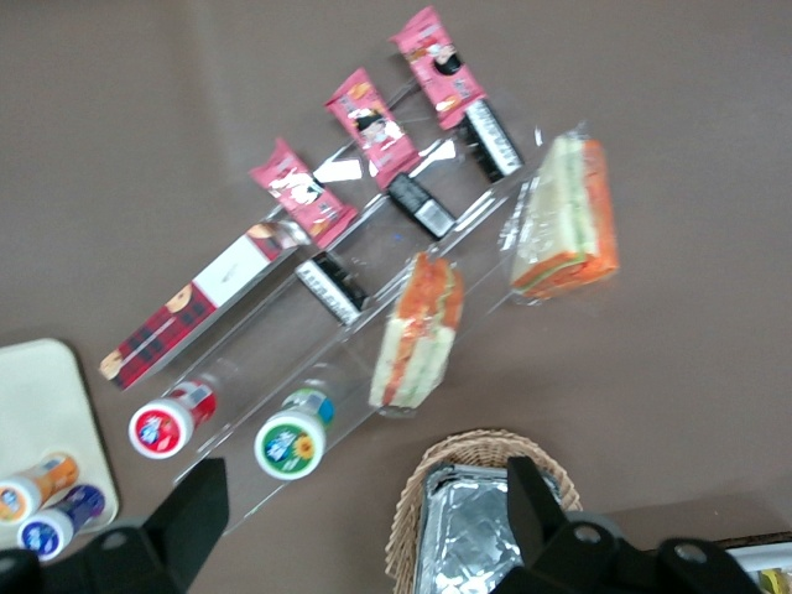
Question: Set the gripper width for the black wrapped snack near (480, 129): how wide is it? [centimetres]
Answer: 3.4cm

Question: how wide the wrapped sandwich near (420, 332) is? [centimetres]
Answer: 5.1cm

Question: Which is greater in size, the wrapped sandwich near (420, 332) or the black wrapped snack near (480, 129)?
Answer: the wrapped sandwich

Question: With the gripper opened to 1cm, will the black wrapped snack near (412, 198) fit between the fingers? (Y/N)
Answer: N

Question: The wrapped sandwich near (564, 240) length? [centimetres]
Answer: 13.1cm

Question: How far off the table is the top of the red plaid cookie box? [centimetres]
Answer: 11.3cm

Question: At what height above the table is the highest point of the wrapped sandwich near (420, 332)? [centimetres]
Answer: 25.4cm

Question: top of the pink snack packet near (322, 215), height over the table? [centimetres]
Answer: 6.8cm

